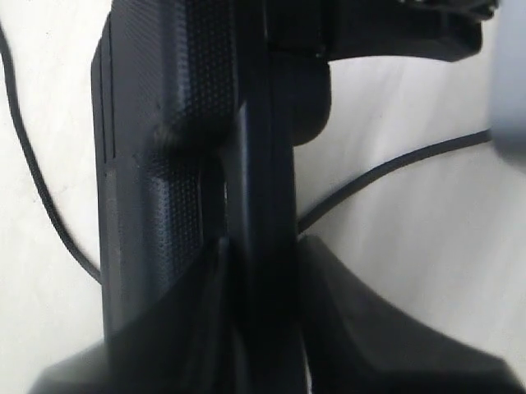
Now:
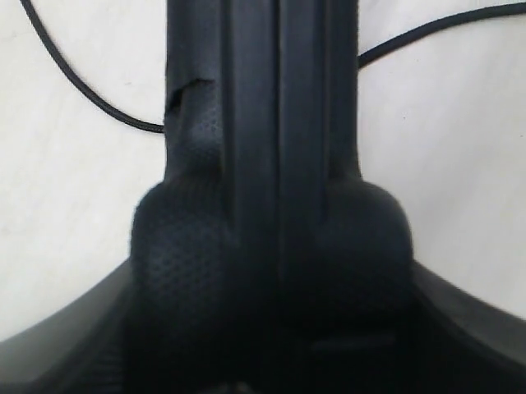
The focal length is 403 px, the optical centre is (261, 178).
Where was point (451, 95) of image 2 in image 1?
[509, 199]
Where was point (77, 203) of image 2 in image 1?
hidden
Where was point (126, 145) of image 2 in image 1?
hidden
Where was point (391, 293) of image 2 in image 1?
on the gripper
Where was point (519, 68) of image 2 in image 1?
out of view
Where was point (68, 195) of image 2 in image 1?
hidden
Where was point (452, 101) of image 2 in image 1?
[512, 205]
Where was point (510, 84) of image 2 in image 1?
out of view
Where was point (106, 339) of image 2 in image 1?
on the gripper
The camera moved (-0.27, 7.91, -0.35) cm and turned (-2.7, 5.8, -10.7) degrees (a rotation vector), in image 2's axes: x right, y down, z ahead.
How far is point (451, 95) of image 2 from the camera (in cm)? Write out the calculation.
Match in image 1: (509, 199)
Lens distortion: small
With the camera's turn undone = (509, 199) rotated by (2.7, -5.8, 10.7) degrees = (449, 219)
Parallax in y = 219 - 95 = 124 px
Pixels from centre = 219 - 178 = 41 px
Depth = (focal length · move down - pixels from centre · move ahead) / parallax = (403 · 7.91 - 41 · (-0.35)) / 124 = (3187.73 - (-14.35)) / 124 = 3202.08 / 124 = 25.8 cm
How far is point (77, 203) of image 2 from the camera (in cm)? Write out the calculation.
Match in image 1: hidden, so can't triangulate
Depth by eye ≈ 32.0 cm
